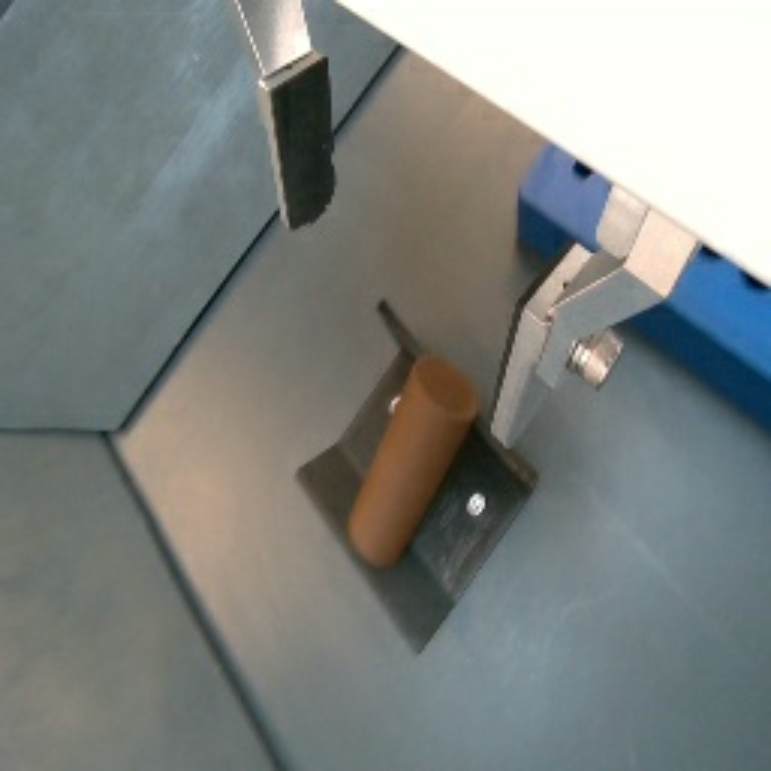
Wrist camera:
Width of the cylinder please. Tell me briefly.
Probably around 0.039 m.
